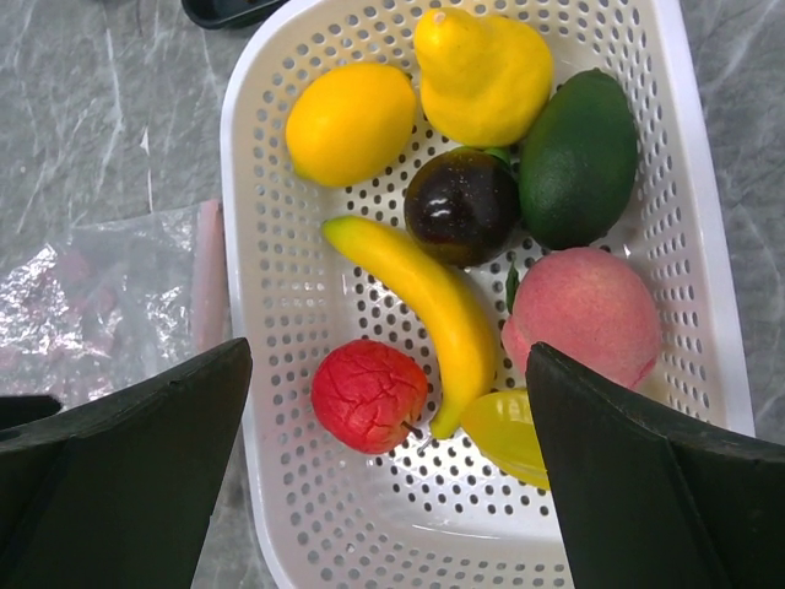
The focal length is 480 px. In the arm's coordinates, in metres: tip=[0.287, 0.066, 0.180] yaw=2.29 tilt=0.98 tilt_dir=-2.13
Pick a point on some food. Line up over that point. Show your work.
Food: at (429, 301)
Where the gripper would land: (495, 333)
Gap right in the picture ≈ -0.033 m
Gap up in the picture ≈ 0.020 m
Picture right, in the arm's axes = (cos(yaw), sin(yaw)) = (cos(2.29), sin(2.29)) = (-0.659, 0.752)
Picture up, in the arm's axes = (-sin(yaw), cos(yaw)) = (-0.752, -0.659)
Move = gap right × picture right + gap up × picture up = -0.033 × (-0.659, 0.752) + 0.020 × (-0.752, -0.659) = (0.007, -0.038) m
Target = tip + move = (0.287, 0.066) + (0.007, -0.038) = (0.294, 0.028) m
Distance to move = √(0.007² + (-0.038)²) = 0.039 m
Already lined up (within 0.02 m)? 0.039 ≥ 0.02, so no
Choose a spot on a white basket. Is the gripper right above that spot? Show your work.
White basket: at (264, 406)
Where the gripper would land: (495, 333)
Gap right in the picture ≈ -0.120 m
Gap up in the picture ≈ -0.041 m
Picture right, in the arm's axes = (cos(yaw), sin(yaw)) = (cos(2.29), sin(2.29)) = (-0.659, 0.752)
Picture up, in the arm's axes = (-sin(yaw), cos(yaw)) = (-0.752, -0.659)
Move = gap right × picture right + gap up × picture up = -0.120 × (-0.659, 0.752) + (-0.041) × (-0.752, -0.659) = (0.110, -0.063) m
Target = tip + move = (0.287, 0.066) + (0.110, -0.063) = (0.397, 0.003) m
Distance to move = √(0.110² + (-0.063)²) = 0.127 m
Lined up (within 0.02 m)? 0.127 ≥ 0.02, so no
